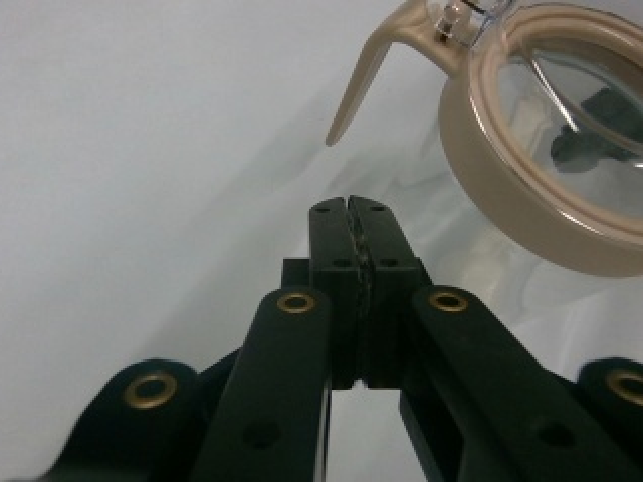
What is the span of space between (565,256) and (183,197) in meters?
0.141

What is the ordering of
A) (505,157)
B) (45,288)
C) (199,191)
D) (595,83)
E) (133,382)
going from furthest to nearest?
(199,191) → (45,288) → (595,83) → (505,157) → (133,382)

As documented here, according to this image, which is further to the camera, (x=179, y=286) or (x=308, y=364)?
(x=179, y=286)

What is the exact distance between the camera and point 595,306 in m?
0.198

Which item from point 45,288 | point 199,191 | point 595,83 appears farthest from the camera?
point 199,191

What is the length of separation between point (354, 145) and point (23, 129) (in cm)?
14.5

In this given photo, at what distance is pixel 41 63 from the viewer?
19.7cm

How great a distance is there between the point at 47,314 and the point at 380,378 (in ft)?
0.418

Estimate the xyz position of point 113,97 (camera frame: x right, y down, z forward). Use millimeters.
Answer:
(-95, -65, 197)

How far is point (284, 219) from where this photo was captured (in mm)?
187

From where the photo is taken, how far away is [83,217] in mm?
170

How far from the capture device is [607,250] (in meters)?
0.104

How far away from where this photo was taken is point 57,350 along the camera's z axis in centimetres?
14.8

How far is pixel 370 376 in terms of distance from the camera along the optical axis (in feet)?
0.287

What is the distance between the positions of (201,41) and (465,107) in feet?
0.531

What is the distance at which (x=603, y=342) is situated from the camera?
0.190 m

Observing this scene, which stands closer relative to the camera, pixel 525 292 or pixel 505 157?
pixel 505 157

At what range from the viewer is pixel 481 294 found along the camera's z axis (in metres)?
0.190

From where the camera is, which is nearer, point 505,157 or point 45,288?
point 505,157

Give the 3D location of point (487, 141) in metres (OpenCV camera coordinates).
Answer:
(0.040, -0.024, 0.105)

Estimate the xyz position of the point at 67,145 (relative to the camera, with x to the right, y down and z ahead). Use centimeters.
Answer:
(-10.8, -4.0, 18.2)

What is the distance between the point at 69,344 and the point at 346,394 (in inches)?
3.94

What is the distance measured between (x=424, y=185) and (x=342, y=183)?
0.040m
